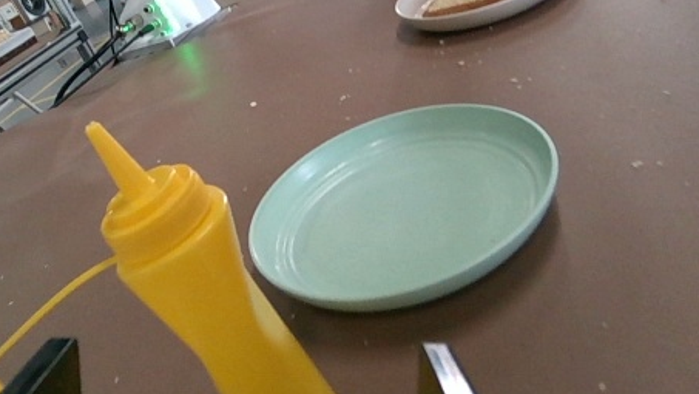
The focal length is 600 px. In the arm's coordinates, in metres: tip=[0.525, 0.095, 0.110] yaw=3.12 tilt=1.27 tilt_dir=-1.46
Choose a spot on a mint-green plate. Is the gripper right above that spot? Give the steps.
Mint-green plate: pixel (415, 201)
Going straight down, the gripper lands: below the picture
Error right in the picture ≈ 0.055 m
Error up in the picture ≈ 0.213 m
Picture right, in the arm's axes = (cos(yaw), sin(yaw)) = (cos(3.12), sin(3.12)) = (-1.000, 0.022)
Picture up, in the arm's axes = (-sin(yaw), cos(yaw)) = (-0.022, -1.000)
Move = error right * picture right + error up * picture up = 0.055 * (-1.000, 0.022) + 0.213 * (-0.022, -1.000) = (-0.060, -0.212) m
New position = tip + move = (0.525, 0.095) + (-0.060, -0.212) = (0.465, -0.117) m
Length of the move = sqrt((-0.060)^2 + (-0.212)^2) = 0.220 m
Lined up (within 0.02 m)? 0.220 >= 0.02, so no
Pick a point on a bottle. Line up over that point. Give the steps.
Bottle: pixel (168, 227)
Going straight down, the gripper lands: below the picture
Error right in the picture ≈ -0.018 m
Error up in the picture ≈ 0.033 m
Picture right, in the arm's axes = (cos(yaw), sin(yaw)) = (cos(3.12), sin(3.12)) = (-1.000, 0.022)
Picture up, in the arm's axes = (-sin(yaw), cos(yaw)) = (-0.022, -1.000)
Move = error right * picture right + error up * picture up = -0.018 * (-1.000, 0.022) + 0.033 * (-0.022, -1.000) = (0.017, -0.033) m
New position = tip + move = (0.525, 0.095) + (0.017, -0.033) = (0.542, 0.062) m
Length of the move = sqrt(0.017^2 + (-0.033)^2) = 0.037 m
Already lined up (within 0.02 m)? 0.037 >= 0.02, so no
